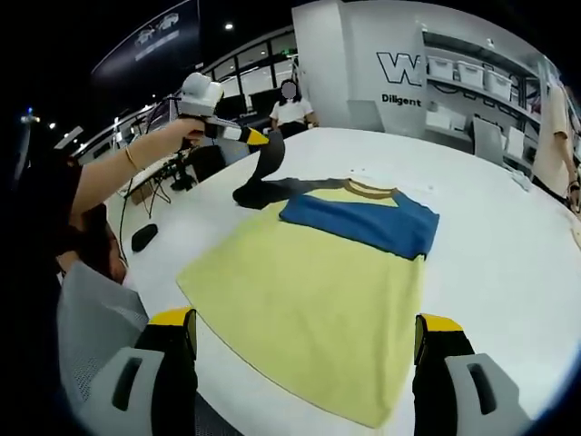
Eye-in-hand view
### What is the depth value of the yellow-and-blue shirt located at (x=319, y=282)? A rough figure will do.
roughly 10 inches

### Roughly how far is the yellow-and-blue shirt located at (x=319, y=282) from pixel (x=313, y=105) in the actual scene? A rough figure will do.
roughly 104 inches

### Any idea how far pixel (x=358, y=335) is from pixel (x=218, y=335)? A rough figure will do.
roughly 7 inches

### Pick the nearer of pixel (x=341, y=133) and pixel (x=313, y=105).
pixel (x=341, y=133)

### Which one is more distant from the lens: pixel (x=164, y=286) or pixel (x=289, y=323)?
pixel (x=164, y=286)

